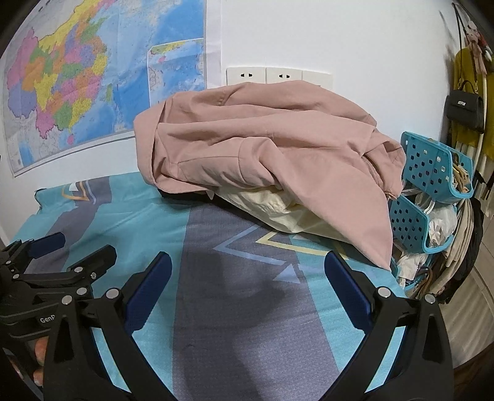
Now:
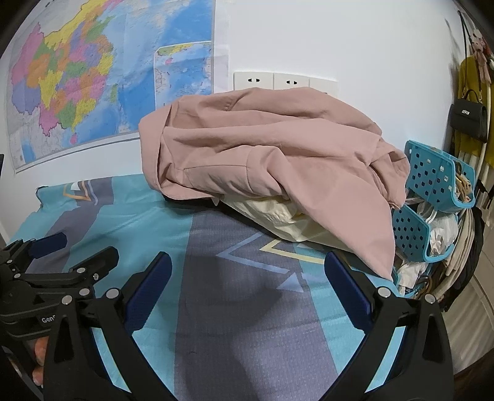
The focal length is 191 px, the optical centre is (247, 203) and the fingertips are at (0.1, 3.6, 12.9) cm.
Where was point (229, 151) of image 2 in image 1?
[222, 143]
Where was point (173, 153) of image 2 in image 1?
[167, 148]
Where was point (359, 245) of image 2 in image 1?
[356, 235]
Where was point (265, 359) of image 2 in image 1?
[263, 351]
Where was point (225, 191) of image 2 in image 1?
[219, 183]
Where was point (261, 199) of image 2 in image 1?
[254, 190]
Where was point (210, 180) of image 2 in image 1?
[204, 172]
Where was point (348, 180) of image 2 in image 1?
[343, 170]
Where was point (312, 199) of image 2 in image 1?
[306, 189]
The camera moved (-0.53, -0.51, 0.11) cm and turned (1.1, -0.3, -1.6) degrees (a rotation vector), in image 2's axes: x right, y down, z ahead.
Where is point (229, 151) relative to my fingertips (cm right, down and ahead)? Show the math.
In image 1: (222, 143)
Lens distortion: small
Without the rotation = (222, 143) rotated by (-1.1, 0.3, 1.6) degrees = (225, 146)
Shift in y = 146 - 151 = -5 px, too small to triangulate
Estimated depth ≈ 23.8 cm
Right of the camera ≈ -2.3 cm
Down from the camera ≈ -6.7 cm
Offset = (right, down, depth) - fingertips = (-2.3, -6.7, 23.8) - (0.1, 3.6, 12.9) = (-2.4, -10.3, 10.9) cm
Would the fingertips close on that exact spot? no
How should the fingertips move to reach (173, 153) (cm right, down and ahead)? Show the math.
In image 1: (167, 148)
Lens distortion: small
Without the rotation = (167, 148) rotated by (-1.1, 0.3, 1.6) degrees = (170, 150)
Shift in x = 170 - 173 = -3 px, too small to triangulate
Estimated depth ≈ 26.6 cm
Right of the camera ≈ -11.3 cm
Down from the camera ≈ -7.6 cm
Offset = (right, down, depth) - fingertips = (-11.3, -7.6, 26.6) - (0.1, 3.6, 12.9) = (-11.4, -11.2, 13.7) cm
Would the fingertips close on that exact spot? no
